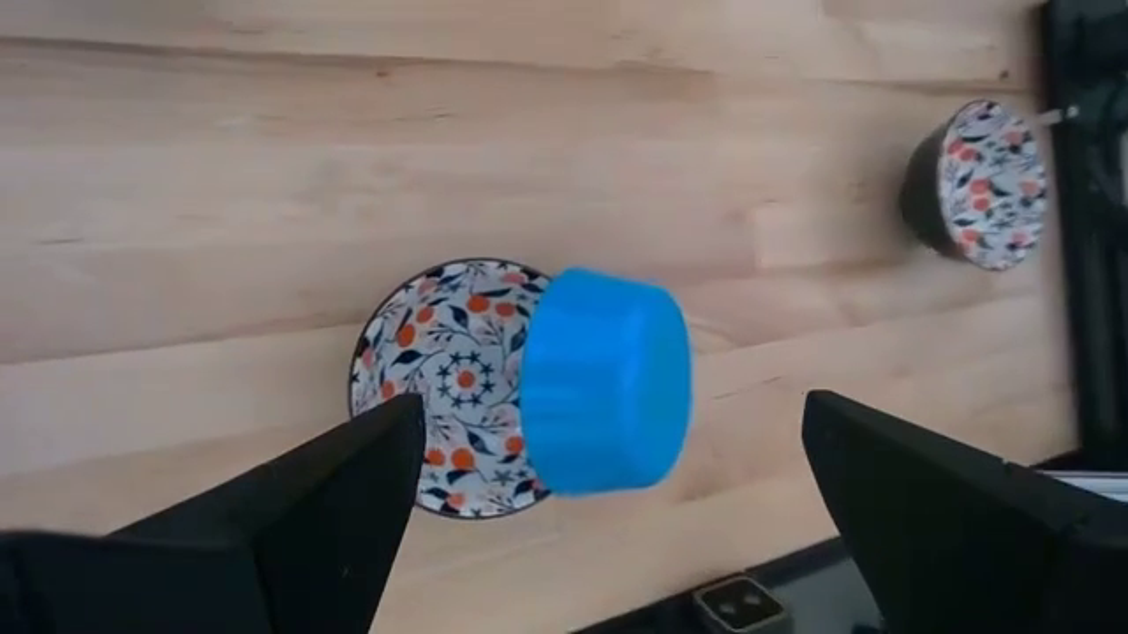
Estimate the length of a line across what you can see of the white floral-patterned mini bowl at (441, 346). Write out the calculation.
Actual size ≈ 11.4 cm
Edge pixels: (447, 514), (449, 263)
Size in pixels = √((449 − 447)² + (514 − 263)²) = 251 px
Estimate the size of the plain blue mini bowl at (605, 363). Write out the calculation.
Actual size ≈ 10.1 cm
Edge pixels: (604, 275), (604, 492)
Size in pixels = 492 − 275 = 217 px
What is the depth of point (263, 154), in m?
0.277
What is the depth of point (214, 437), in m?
0.270
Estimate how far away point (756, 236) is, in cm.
39.2
